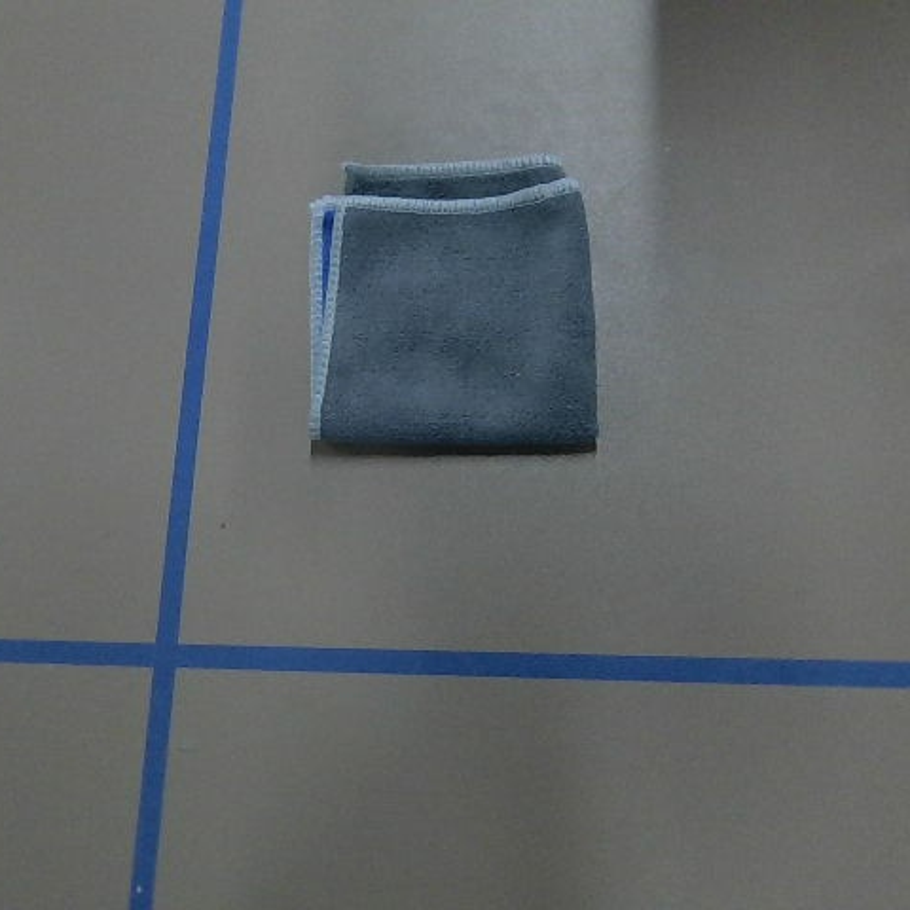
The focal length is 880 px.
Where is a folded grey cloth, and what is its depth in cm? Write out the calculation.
Location: (455, 313)
Edge pixels: (454, 163), (454, 452)
Size in pixels = 452 - 163 = 289 px
True size ≈ 13.7 cm
Depth = focal length · true size / size in pixels = 880 · 13.7 / 289 = 41.7 cm
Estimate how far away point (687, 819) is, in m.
0.337
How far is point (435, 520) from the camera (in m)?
0.379
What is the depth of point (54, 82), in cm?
46.2
